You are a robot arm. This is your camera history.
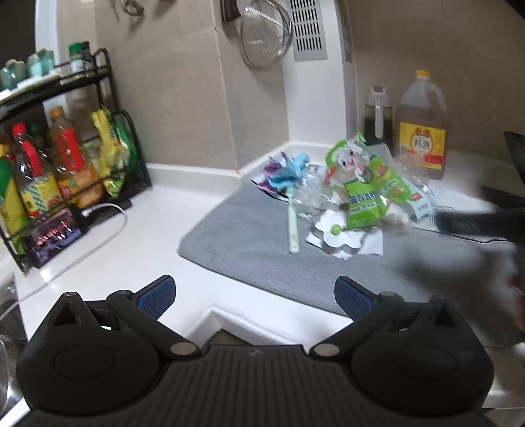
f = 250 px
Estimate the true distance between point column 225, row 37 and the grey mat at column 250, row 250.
About 36.2 centimetres, straight-line.

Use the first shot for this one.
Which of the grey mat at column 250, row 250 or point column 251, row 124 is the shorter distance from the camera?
The grey mat at column 250, row 250, I think.

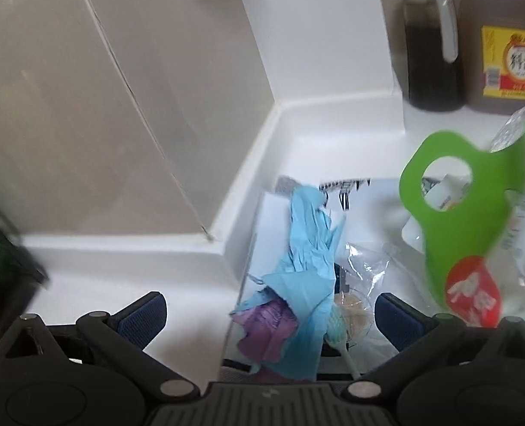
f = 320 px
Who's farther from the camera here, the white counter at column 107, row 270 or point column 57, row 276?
Point column 57, row 276, by depth.

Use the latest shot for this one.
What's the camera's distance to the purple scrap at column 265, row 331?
I'd estimate 17.7 centimetres.

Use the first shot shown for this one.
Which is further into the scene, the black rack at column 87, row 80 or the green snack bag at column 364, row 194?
The black rack is further away.

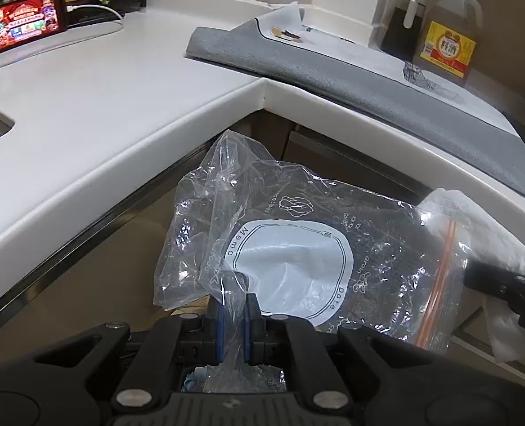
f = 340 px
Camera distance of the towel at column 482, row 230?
19.8 centimetres from the camera.

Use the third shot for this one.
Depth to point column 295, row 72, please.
Close to 34.8 centimetres.

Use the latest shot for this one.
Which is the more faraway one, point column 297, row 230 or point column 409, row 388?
Point column 297, row 230 is more distant.

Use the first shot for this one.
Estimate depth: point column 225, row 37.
It's 33.6 centimetres away.

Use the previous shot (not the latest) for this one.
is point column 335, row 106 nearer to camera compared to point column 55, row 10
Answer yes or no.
no

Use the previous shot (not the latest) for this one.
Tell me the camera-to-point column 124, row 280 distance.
28.0 centimetres, roughly.

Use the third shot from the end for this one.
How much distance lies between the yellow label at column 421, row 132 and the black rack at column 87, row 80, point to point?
Around 84.2 centimetres.

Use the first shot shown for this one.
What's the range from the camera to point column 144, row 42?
39.7 centimetres from the camera.

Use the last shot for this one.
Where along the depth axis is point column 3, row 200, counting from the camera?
Point column 3, row 200 sits about 16.1 centimetres away.

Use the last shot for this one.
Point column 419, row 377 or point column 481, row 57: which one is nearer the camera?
Point column 419, row 377 sits closer.

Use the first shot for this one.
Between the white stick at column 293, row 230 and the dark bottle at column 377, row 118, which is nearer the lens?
The white stick is nearer.

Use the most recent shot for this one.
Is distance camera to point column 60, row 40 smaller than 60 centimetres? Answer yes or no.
yes

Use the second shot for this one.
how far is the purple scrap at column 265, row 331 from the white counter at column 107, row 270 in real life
Around 18.1 centimetres.

